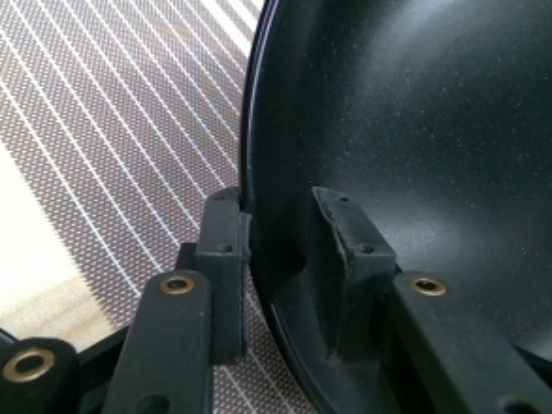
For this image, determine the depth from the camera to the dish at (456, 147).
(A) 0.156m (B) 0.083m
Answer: A
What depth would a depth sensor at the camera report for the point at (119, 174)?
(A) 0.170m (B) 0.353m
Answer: A
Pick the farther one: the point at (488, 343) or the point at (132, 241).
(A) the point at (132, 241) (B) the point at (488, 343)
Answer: A
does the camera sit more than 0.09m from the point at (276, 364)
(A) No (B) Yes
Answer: B
